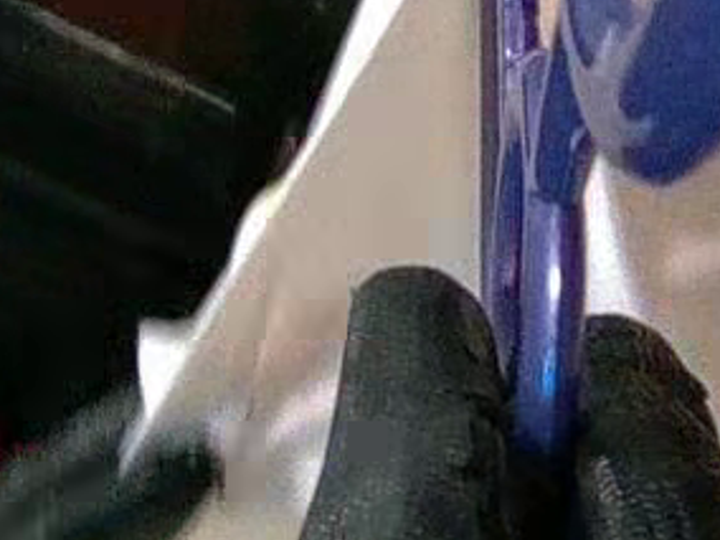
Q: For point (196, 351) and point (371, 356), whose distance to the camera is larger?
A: point (196, 351)
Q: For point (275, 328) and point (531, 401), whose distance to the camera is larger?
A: point (275, 328)
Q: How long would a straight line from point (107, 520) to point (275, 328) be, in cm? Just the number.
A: 4.4
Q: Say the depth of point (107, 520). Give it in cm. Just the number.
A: 18.3
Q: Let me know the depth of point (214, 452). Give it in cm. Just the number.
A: 18.9
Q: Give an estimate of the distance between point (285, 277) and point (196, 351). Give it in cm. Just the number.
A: 2.0
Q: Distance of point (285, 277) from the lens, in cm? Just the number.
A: 18.4
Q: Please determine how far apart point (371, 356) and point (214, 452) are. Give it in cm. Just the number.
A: 11.8
